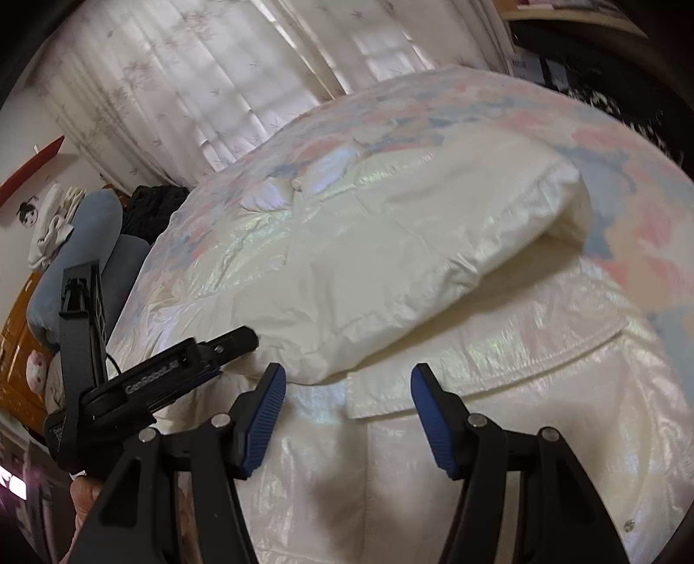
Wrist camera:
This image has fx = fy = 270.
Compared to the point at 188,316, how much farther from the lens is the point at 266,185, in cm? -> 6.3
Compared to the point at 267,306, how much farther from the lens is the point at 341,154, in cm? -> 13.4
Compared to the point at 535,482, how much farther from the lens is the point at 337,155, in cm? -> 32.1
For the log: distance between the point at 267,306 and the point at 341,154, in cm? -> 27.1
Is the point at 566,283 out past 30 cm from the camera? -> No
